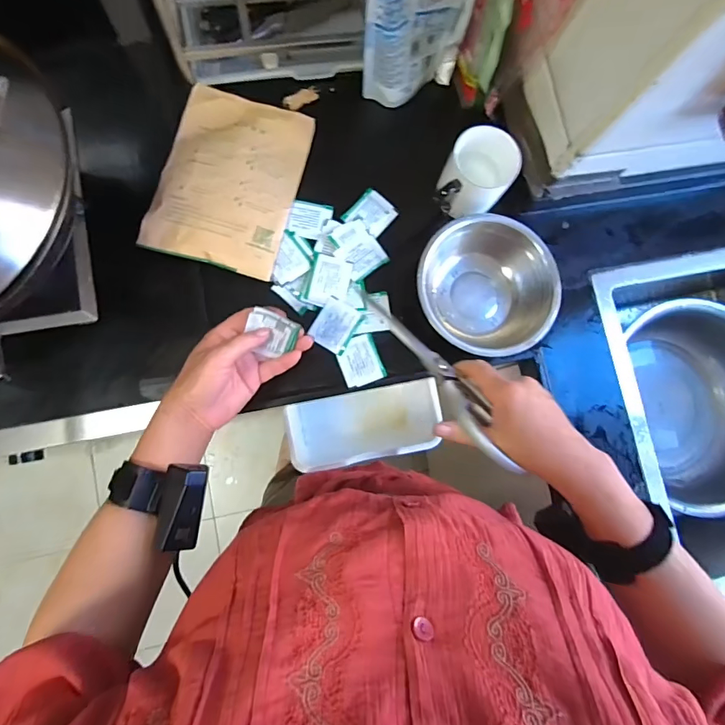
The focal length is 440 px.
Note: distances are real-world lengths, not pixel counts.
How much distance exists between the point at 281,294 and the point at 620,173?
0.459 m

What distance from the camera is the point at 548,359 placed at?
1.927ft

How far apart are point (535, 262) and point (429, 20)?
0.302 m

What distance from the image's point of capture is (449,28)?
20.77 inches

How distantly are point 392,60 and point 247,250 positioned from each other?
28.7 cm

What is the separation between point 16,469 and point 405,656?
1357mm

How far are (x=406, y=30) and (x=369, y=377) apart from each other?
0.401 m

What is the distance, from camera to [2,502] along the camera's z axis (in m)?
1.168

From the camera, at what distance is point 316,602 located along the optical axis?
0.842 feet

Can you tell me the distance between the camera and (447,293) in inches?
22.43

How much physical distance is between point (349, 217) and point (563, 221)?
296mm

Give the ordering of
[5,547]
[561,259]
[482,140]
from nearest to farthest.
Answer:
[482,140]
[561,259]
[5,547]

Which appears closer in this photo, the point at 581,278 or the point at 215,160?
the point at 215,160

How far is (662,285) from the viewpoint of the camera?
78.8cm

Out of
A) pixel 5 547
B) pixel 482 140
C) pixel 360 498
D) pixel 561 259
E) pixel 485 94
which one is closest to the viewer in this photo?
pixel 360 498

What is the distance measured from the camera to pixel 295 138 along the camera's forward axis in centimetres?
55.6

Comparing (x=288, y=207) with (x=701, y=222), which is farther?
(x=701, y=222)

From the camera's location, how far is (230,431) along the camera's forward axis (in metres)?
1.251

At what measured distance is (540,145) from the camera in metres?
0.547

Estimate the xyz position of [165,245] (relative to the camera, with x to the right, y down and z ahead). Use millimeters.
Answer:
(-230, -137, 512)

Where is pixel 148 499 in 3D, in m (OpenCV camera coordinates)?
(-0.184, 0.118, 0.376)

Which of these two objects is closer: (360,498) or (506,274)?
(360,498)

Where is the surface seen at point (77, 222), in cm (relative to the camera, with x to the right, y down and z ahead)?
(-33.9, -16.7, 52.0)
